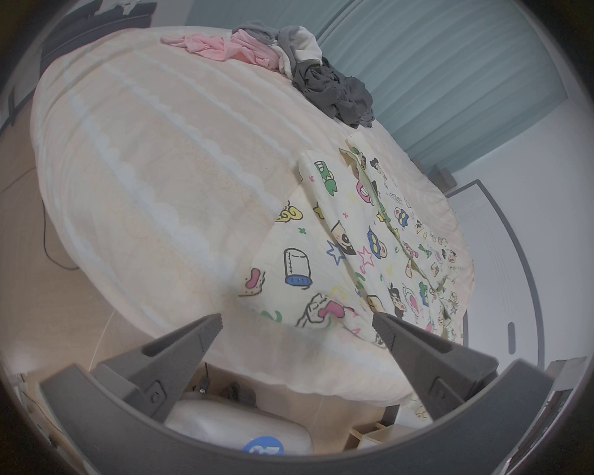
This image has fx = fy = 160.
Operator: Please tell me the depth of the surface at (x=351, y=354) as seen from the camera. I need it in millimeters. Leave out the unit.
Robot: 138
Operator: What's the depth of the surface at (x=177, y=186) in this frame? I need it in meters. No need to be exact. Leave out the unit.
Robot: 0.10
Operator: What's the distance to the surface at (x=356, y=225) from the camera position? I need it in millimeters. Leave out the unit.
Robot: 195
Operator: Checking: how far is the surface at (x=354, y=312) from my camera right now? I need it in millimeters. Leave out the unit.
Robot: 133
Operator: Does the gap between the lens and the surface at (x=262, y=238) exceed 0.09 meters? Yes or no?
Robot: yes
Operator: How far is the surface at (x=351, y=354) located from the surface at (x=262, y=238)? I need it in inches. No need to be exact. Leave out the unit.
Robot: 6
